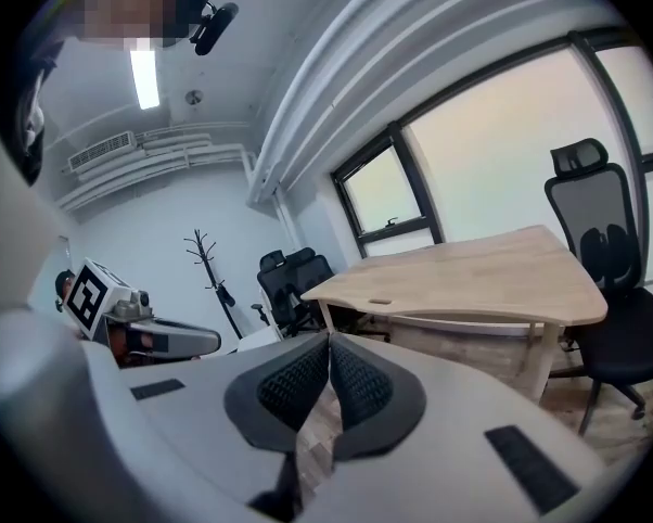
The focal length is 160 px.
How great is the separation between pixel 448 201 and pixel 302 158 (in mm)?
1511

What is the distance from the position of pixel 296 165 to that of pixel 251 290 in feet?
5.727

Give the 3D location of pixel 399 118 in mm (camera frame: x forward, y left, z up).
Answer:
(1005, -592, 1162)

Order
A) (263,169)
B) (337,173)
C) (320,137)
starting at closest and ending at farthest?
(320,137), (263,169), (337,173)

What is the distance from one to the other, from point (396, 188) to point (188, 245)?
2556mm

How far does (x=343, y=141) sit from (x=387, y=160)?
0.436m

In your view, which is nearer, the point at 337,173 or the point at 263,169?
the point at 263,169

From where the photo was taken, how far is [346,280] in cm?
111.1

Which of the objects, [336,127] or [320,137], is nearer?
[336,127]

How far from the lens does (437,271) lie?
0.634 metres

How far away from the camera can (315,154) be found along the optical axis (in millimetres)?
1522

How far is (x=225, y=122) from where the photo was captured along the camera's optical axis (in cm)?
168.6

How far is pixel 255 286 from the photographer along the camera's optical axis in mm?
2231

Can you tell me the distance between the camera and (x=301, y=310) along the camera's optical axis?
71.79 inches

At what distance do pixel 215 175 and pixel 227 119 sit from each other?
83.7 cm

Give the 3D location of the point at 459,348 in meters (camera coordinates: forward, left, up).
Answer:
(0.892, -0.935, -0.628)

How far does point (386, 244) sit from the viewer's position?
166.5cm

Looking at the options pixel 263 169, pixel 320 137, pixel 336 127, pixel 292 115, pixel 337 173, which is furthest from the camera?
pixel 337 173

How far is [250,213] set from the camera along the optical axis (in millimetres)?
2290

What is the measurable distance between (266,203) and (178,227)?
132.4 cm

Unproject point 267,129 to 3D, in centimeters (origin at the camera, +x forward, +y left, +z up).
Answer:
(182.9, 83.0, 181.5)

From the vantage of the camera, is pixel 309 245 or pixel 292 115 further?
pixel 309 245

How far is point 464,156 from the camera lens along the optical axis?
0.822 m
